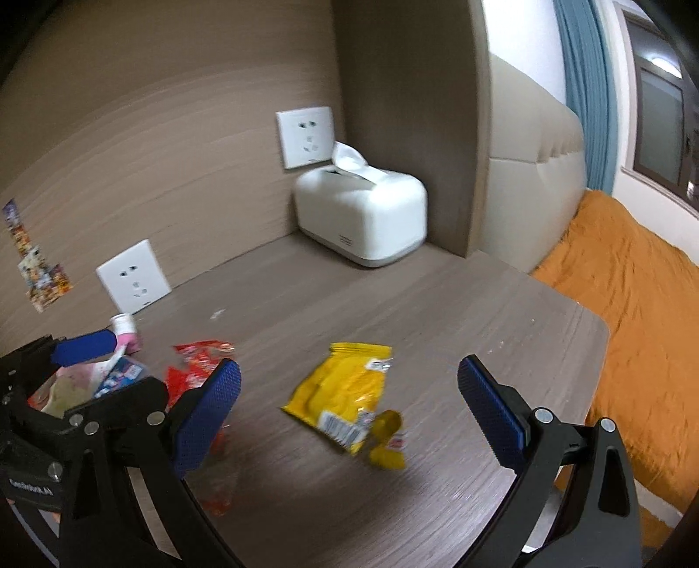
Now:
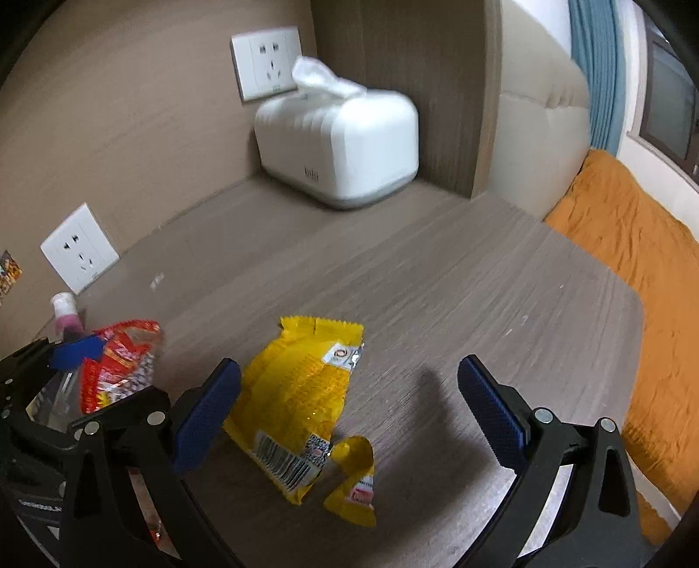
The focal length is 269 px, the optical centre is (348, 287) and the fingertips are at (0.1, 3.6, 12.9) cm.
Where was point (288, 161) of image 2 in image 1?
[324, 227]
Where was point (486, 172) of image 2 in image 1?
[479, 234]
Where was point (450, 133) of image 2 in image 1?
[451, 206]
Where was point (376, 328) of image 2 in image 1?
[399, 349]
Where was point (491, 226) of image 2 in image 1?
[480, 278]
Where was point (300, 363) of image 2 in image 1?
[351, 369]
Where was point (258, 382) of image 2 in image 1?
[324, 380]
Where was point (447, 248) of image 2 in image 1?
[447, 296]
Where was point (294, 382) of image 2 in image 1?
[348, 379]
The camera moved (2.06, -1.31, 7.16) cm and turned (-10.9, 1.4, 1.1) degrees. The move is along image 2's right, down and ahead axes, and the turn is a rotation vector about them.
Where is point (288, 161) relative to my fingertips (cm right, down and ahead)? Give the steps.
Same point in image 1: (324, 227)
Lens distortion: too large to triangulate
Depth ≈ 23.8 cm
Right of the camera ≈ -5.9 cm
Down from the camera ≈ -12.3 cm
From the fingertips = (right, down, depth) − fingertips = (-5.9, -12.3, 23.8) − (0.1, 3.6, 12.9) = (-6.0, -15.9, 10.9) cm
Is that point where the fingertips would close? no
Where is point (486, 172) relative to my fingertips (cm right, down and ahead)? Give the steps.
Same point in image 1: (479, 234)
Lens distortion: too large to triangulate
Depth ≈ 21.9 cm
Right of the camera ≈ 13.5 cm
Down from the camera ≈ -11.2 cm
From the fingertips = (right, down, depth) − fingertips = (13.5, -11.2, 21.9) − (0.1, 3.6, 12.9) = (13.4, -14.8, 9.0) cm
Is that point where the fingertips would close? no
